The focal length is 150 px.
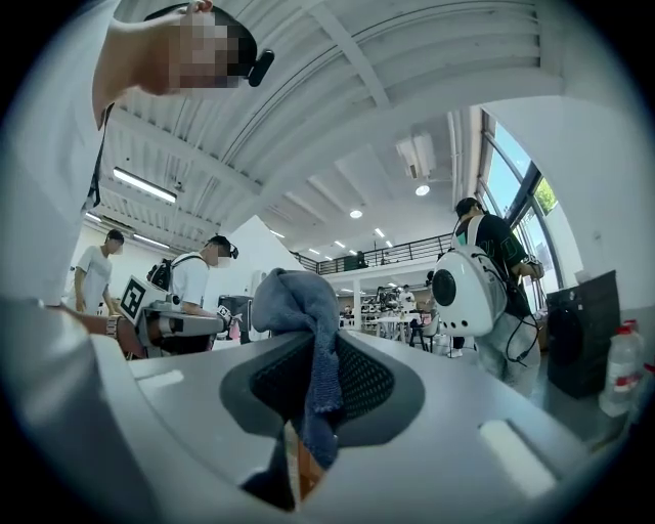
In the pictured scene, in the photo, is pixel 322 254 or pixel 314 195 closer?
pixel 314 195

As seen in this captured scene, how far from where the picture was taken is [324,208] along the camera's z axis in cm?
798.9

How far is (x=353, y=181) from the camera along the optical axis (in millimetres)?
6042

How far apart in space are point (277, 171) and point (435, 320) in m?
3.026

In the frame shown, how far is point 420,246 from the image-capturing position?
580.3 cm

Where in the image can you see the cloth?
(304, 318)

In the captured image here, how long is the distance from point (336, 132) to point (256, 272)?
3.769m

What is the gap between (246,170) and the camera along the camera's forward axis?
1828mm

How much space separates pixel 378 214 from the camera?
728.2cm

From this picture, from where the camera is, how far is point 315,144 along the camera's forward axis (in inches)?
58.18

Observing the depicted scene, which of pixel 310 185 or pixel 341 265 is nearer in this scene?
pixel 310 185

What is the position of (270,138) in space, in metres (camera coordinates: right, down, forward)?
(-0.649, -1.331, 1.426)

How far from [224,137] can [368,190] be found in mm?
6167

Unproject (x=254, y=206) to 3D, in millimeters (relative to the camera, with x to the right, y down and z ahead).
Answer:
(-1162, -799, 2222)

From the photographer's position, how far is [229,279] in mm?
3172

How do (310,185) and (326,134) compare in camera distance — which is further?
(310,185)

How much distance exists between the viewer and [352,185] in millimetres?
6257

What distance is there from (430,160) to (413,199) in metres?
2.528
